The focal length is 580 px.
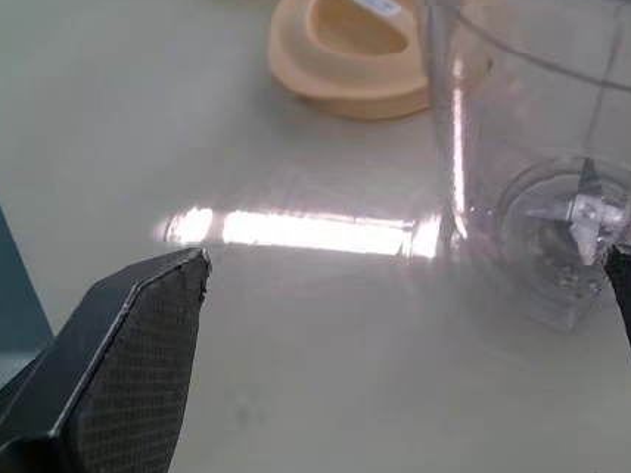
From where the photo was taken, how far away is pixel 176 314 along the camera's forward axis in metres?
0.09

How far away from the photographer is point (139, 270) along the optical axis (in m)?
0.09

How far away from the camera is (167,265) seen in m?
0.09

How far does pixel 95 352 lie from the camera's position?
6.5cm

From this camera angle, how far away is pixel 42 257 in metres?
0.33

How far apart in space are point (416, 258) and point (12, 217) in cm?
23.2

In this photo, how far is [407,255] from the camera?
0.28 m

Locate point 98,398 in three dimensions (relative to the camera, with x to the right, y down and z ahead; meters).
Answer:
(-0.022, 0.017, 0.063)

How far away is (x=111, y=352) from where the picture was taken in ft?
0.22

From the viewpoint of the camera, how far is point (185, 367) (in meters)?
0.09

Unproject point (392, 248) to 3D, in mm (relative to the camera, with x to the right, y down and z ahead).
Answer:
(37, 6, 279)

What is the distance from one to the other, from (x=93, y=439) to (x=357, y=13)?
312 mm

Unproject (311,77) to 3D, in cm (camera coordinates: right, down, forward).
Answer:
(-0.2, -8.7, 31.9)

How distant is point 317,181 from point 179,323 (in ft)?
0.74

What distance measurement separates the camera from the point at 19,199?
1.151 feet

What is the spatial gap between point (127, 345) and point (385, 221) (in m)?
0.23
